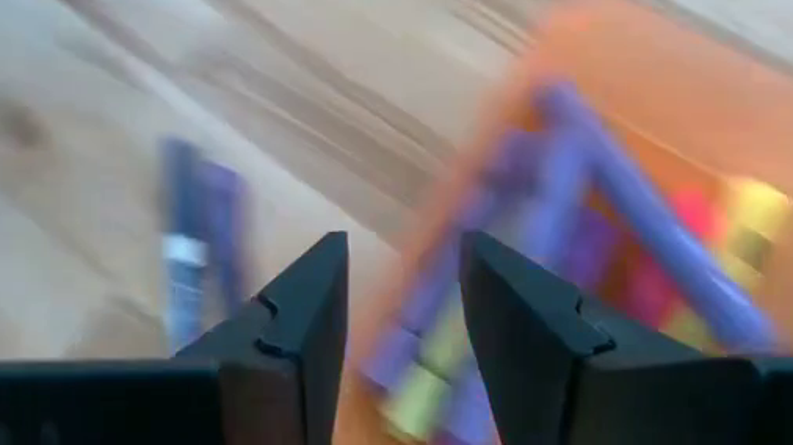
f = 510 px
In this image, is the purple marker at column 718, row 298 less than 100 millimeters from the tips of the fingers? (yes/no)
no

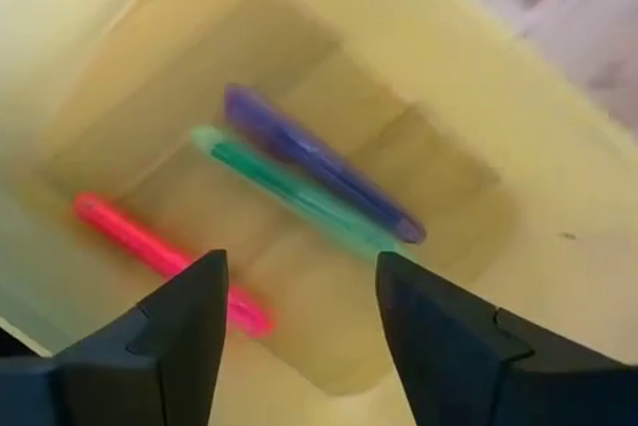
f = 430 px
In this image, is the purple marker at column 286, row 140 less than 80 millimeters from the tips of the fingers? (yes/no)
yes

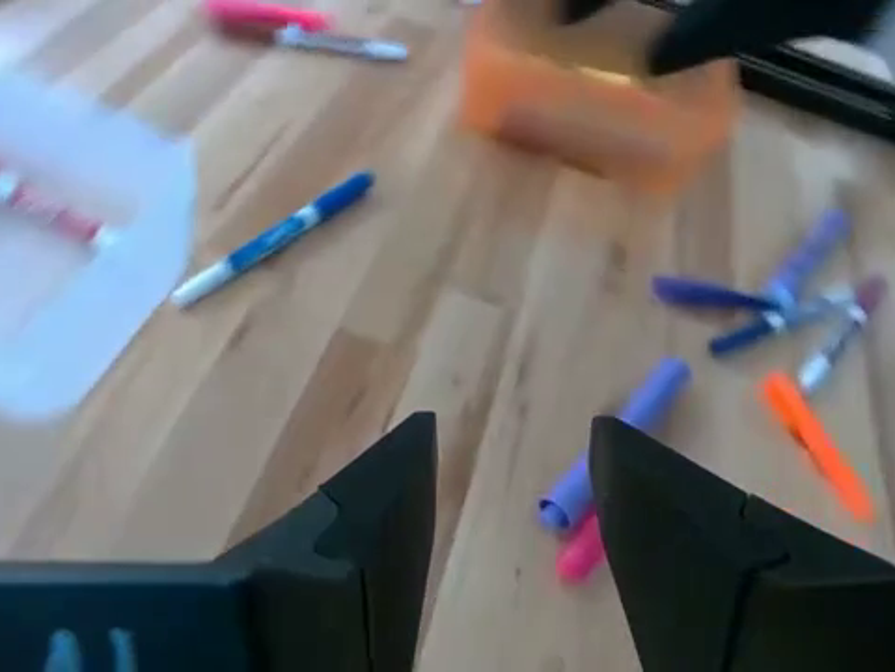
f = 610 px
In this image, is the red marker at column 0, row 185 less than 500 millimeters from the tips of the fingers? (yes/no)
yes

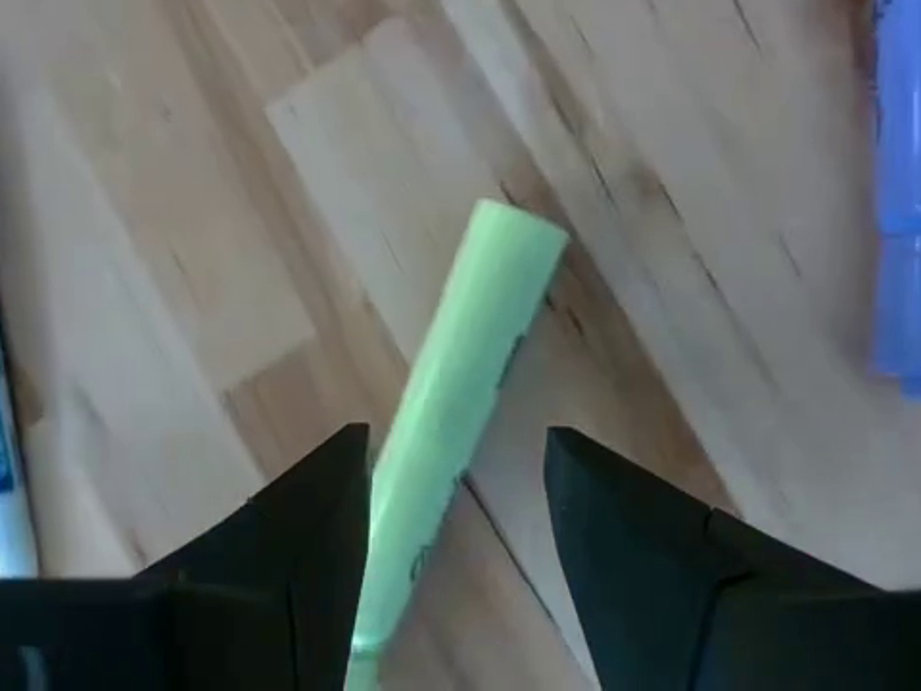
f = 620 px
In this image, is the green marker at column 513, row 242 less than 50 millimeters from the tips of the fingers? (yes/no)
yes

